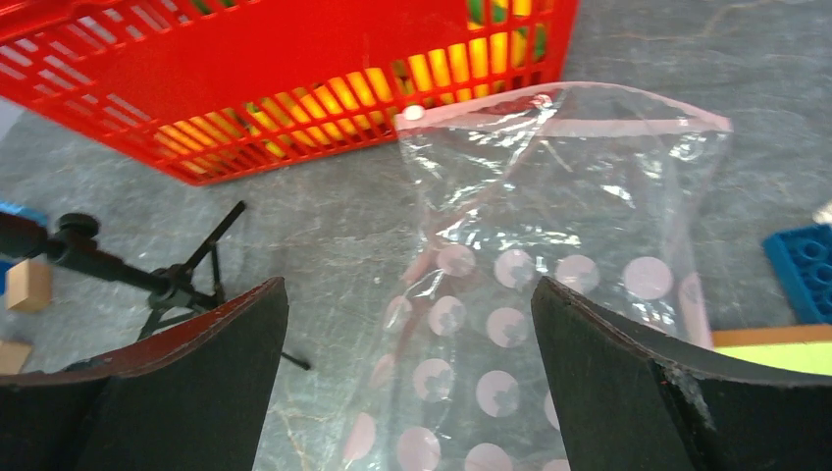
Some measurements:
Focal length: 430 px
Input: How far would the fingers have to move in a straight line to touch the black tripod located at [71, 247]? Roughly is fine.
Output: approximately 236 mm
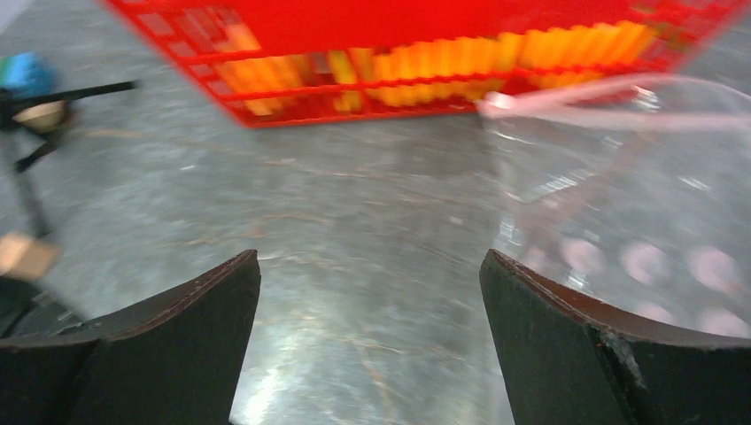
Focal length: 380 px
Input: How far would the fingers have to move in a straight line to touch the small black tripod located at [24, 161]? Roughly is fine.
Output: approximately 433 mm
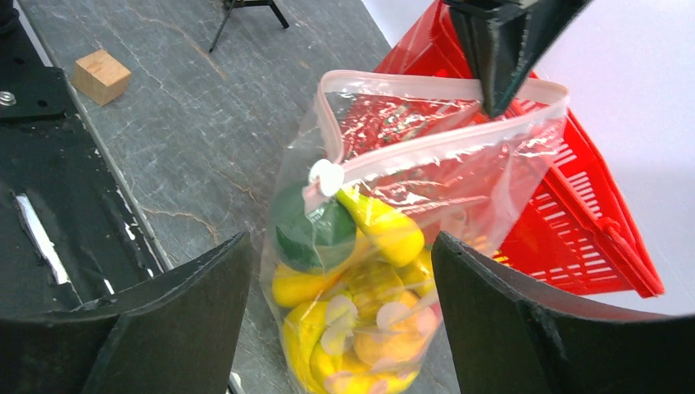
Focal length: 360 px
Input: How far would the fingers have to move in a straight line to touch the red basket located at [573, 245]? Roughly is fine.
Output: approximately 401 mm
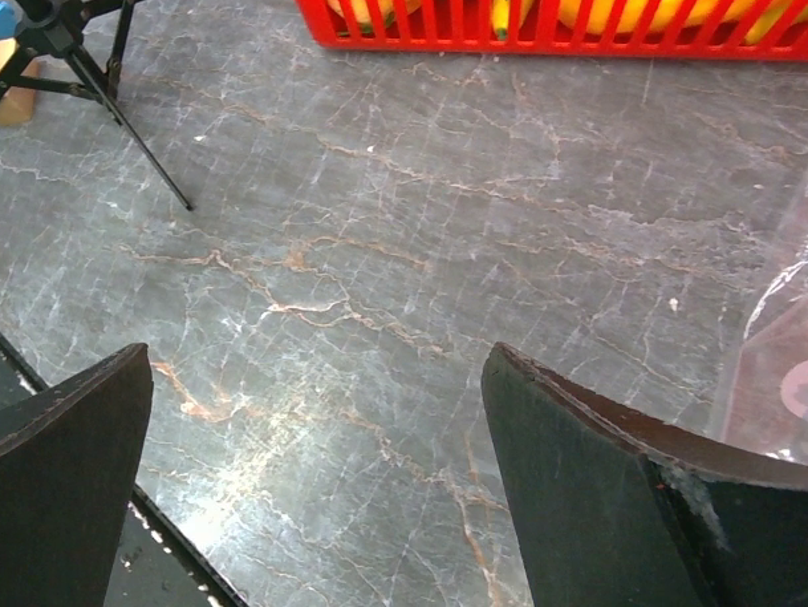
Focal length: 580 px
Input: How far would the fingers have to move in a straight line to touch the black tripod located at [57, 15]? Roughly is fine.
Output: approximately 260 mm
